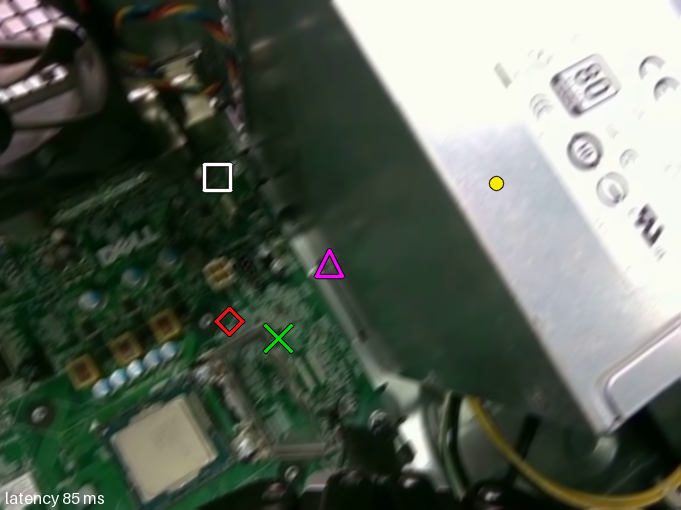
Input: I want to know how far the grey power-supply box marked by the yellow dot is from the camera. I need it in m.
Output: about 0.079 m
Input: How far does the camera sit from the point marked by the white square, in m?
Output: about 0.218 m
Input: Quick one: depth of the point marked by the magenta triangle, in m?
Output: about 0.205 m
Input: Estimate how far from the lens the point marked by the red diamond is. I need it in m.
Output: about 0.206 m
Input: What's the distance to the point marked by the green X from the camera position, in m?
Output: about 0.208 m
